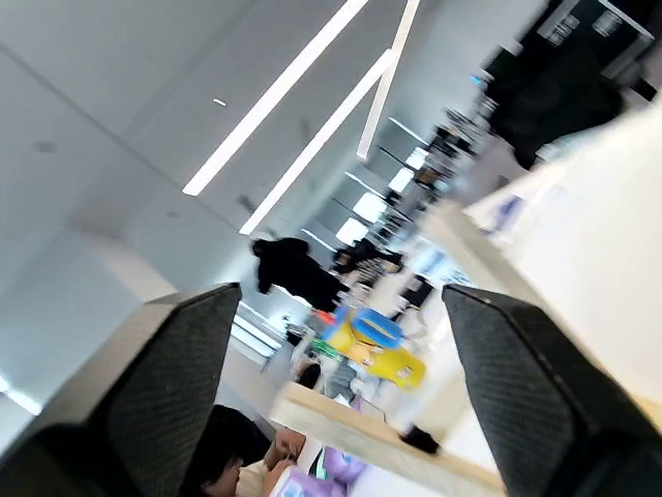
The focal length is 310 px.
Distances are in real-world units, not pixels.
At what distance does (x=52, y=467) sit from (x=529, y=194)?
0.889 meters

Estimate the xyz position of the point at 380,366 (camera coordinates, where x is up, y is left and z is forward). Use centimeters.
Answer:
(-17.7, -7.9, 58.4)

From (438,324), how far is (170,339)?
0.693 metres

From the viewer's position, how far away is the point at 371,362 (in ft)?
1.915

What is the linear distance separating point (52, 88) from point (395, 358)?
2014 millimetres

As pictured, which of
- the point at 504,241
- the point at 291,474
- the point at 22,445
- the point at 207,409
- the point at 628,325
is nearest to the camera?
the point at 22,445

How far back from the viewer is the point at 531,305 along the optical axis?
0.069m

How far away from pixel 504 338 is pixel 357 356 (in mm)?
543

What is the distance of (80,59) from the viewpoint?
147.4cm

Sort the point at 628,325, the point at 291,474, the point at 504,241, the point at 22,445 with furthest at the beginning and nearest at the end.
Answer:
the point at 504,241, the point at 291,474, the point at 628,325, the point at 22,445

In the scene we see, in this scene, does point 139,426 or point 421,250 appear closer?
point 139,426

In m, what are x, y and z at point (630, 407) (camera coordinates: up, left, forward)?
(-0.021, -0.045, 0.047)

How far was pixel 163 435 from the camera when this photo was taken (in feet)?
0.201

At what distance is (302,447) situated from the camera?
103.2 centimetres

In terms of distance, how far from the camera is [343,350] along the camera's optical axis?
592 millimetres

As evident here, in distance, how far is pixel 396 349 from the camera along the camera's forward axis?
582 mm

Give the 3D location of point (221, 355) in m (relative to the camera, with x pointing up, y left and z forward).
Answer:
(-0.023, 0.032, 0.087)

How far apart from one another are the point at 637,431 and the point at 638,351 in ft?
1.056

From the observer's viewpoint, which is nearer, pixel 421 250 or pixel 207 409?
pixel 207 409

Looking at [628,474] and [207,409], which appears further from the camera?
[207,409]

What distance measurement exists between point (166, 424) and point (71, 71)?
212.8 centimetres

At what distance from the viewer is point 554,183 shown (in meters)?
0.661

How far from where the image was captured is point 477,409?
0.266 feet
